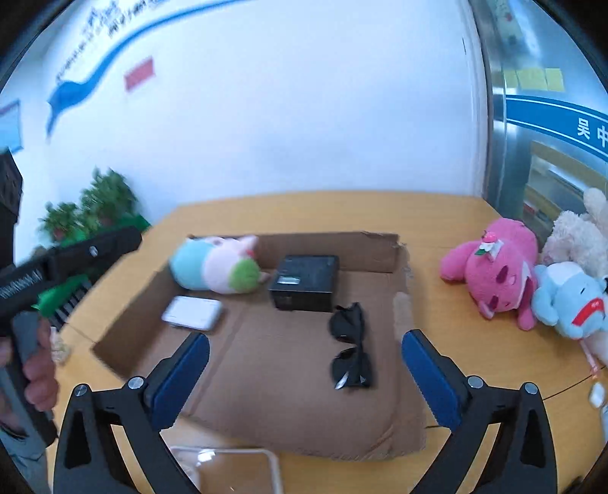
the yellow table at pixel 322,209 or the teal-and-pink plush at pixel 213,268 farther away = the yellow table
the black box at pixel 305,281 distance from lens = 15.5 in
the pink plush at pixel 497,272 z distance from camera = 11.0 in
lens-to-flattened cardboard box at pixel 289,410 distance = 10.2 in
